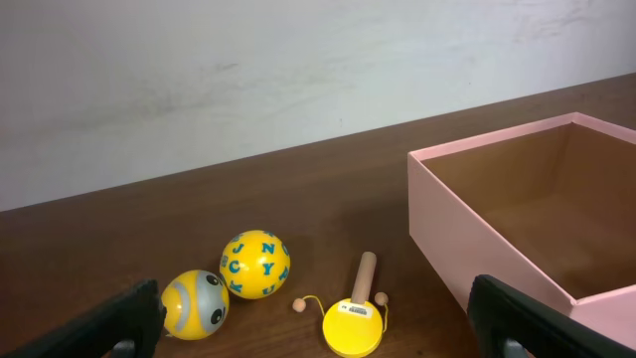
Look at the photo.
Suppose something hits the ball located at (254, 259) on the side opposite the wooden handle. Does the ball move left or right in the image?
right
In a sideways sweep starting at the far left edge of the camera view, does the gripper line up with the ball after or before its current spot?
before
